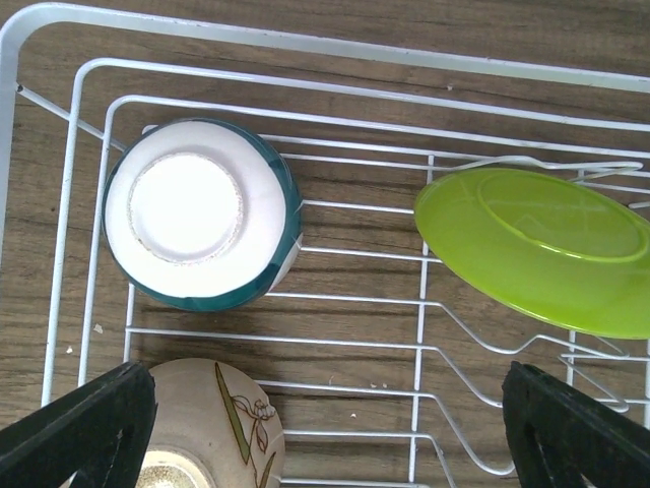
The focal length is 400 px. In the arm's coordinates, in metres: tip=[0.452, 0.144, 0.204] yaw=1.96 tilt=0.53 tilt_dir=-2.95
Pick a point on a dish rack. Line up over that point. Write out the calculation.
Dish rack: pixel (437, 162)
Where the gripper would land: (298, 314)
Gap right in the image ≈ 0.102 m
Gap up in the image ≈ 0.111 m
Image right, in the arm's axes = (cos(yaw), sin(yaw)) = (cos(1.96), sin(1.96)) = (-0.379, 0.925)
Image up, in the arm's axes = (-sin(yaw), cos(yaw)) = (-0.925, -0.379)
Move = gap right × image right + gap up × image up = 0.102 × (-0.379, 0.925) + 0.111 × (-0.925, -0.379) = (-0.141, 0.052) m
Goal = tip + move = (0.452, 0.144) + (-0.141, 0.052) = (0.311, 0.196) m
Length of the move = √((-0.141)² + 0.052²) = 0.150 m
Lined up already (within 0.02 m)? 0.150 ≥ 0.02, so no
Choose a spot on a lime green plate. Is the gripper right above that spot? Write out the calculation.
Lime green plate: pixel (544, 244)
Where the gripper would land: (298, 314)
Gap right in the image ≈ 0.109 m
Gap up in the image ≈ 0.042 m
Image right, in the arm's axes = (cos(yaw), sin(yaw)) = (cos(1.96), sin(1.96)) = (-0.379, 0.925)
Image up, in the arm's axes = (-sin(yaw), cos(yaw)) = (-0.925, -0.379)
Move = gap right × image right + gap up × image up = 0.109 × (-0.379, 0.925) + 0.042 × (-0.925, -0.379) = (-0.080, 0.085) m
Goal = tip + move = (0.452, 0.144) + (-0.080, 0.085) = (0.372, 0.229) m
Length of the move = √((-0.080)² + 0.085²) = 0.117 m
Lined up (within 0.02 m)? 0.117 ≥ 0.02, so no
